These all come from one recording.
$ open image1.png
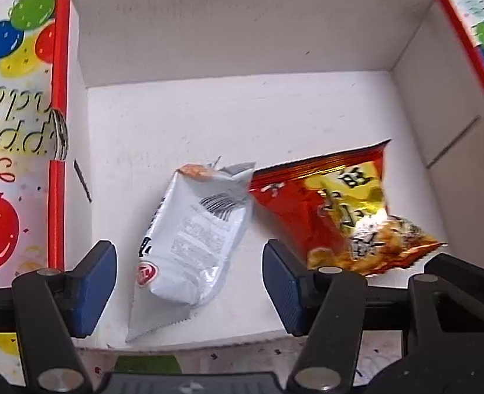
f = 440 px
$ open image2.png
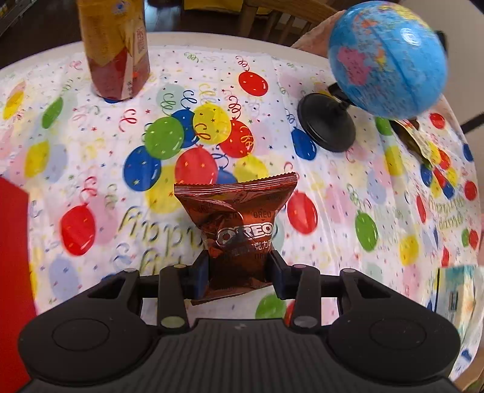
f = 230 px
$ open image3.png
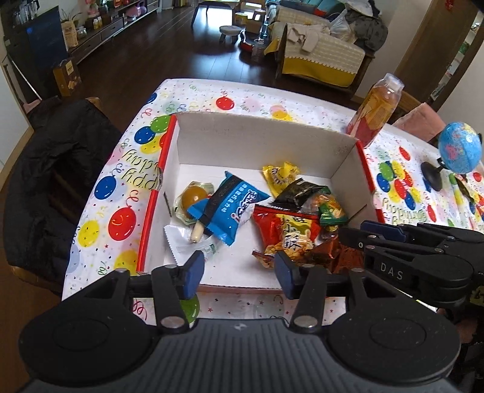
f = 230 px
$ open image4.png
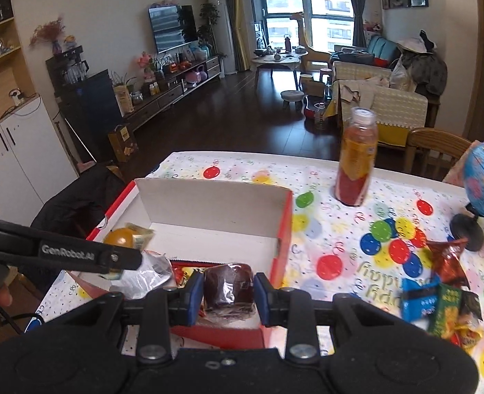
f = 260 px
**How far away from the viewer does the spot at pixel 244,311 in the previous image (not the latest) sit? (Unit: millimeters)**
269 millimeters

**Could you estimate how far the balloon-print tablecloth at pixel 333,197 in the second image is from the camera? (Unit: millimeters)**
259 millimeters

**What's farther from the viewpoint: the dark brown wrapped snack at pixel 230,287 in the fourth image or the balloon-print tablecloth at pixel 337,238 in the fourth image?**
The balloon-print tablecloth

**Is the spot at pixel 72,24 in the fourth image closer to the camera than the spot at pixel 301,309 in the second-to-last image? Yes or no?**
No

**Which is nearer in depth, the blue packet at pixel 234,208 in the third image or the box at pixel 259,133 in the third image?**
The blue packet

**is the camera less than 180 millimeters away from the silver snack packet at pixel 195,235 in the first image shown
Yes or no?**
No

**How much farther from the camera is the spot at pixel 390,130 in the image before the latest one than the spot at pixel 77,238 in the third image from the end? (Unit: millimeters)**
355 millimeters

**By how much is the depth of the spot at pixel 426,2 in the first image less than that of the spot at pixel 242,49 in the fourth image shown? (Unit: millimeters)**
3874 millimeters

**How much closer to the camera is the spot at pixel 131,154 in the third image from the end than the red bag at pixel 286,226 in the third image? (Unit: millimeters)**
61 millimeters

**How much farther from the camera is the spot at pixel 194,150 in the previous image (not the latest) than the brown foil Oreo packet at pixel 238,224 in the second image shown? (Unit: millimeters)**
205 millimeters

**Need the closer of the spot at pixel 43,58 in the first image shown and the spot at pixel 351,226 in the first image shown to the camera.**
The spot at pixel 351,226 in the first image shown

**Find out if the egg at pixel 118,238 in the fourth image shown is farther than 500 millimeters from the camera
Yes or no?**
No

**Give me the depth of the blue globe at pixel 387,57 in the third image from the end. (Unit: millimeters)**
127 millimeters

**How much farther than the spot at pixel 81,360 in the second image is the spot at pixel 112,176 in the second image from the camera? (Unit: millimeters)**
164 millimeters

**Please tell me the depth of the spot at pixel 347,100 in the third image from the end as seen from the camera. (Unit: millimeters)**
229 millimeters

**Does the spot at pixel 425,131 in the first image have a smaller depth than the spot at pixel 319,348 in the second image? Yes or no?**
No

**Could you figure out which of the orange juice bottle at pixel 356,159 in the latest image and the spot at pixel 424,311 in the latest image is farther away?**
The orange juice bottle at pixel 356,159 in the latest image

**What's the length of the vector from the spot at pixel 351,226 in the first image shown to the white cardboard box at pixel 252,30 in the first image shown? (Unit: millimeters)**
157 millimeters

